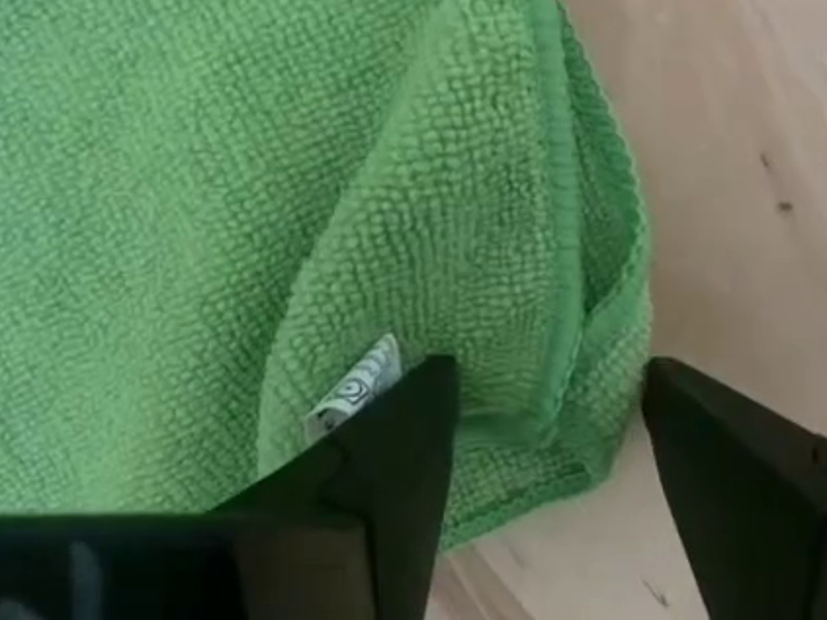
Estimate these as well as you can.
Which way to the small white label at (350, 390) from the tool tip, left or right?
I'm going with left.

